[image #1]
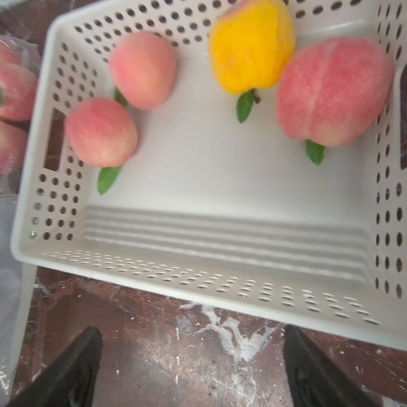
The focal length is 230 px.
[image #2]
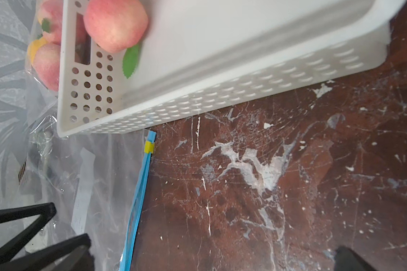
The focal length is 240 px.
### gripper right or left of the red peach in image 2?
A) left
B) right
B

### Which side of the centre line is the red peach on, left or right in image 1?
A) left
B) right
A

